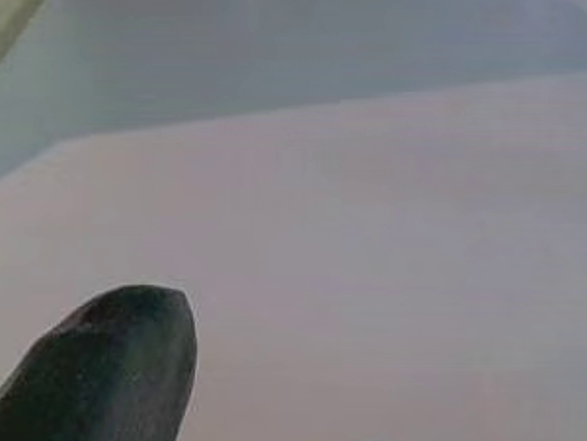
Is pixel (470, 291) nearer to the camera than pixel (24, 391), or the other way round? Pretty sure it's pixel (24, 391).
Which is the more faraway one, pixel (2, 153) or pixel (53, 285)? Pixel (2, 153) is the farther one.
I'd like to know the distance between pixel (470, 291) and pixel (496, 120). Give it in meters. The distance is about 0.111 m.
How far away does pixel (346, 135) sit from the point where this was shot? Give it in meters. Somewhere near 0.310 m.
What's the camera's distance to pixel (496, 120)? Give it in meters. 0.304 m from the camera.
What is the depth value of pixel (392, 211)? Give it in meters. Depth: 0.256 m.
